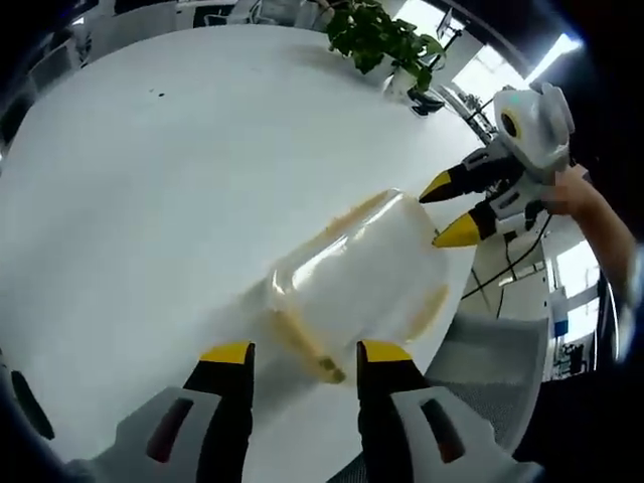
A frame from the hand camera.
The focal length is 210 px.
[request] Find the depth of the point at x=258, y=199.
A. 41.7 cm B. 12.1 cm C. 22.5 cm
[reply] C
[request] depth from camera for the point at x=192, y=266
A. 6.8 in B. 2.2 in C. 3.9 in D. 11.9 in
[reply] A
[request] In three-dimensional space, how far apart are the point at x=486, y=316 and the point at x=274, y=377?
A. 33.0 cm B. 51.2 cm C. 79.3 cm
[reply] A
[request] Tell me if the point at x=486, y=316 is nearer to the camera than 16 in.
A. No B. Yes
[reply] B
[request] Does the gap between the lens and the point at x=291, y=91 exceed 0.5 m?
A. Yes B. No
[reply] B
